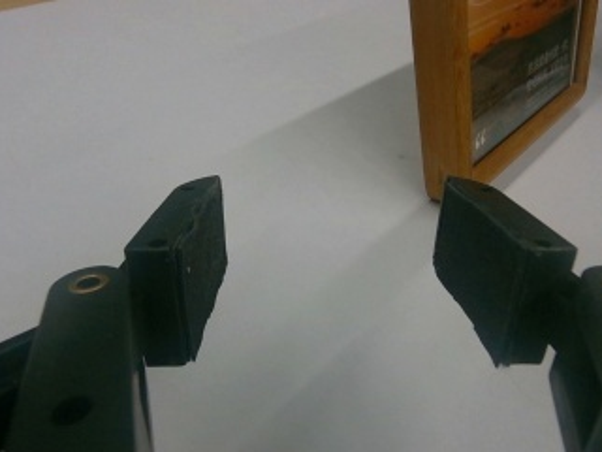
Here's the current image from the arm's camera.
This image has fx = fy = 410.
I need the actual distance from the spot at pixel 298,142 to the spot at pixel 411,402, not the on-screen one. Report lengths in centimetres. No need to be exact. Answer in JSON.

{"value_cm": 15}

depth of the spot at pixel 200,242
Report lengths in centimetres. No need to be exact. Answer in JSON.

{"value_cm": 9}

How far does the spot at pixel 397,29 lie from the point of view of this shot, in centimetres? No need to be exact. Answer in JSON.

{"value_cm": 35}

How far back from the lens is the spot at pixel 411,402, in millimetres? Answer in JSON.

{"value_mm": 141}

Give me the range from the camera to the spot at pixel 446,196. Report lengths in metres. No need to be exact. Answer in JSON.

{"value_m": 0.10}

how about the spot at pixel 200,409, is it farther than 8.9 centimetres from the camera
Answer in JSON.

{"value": true}

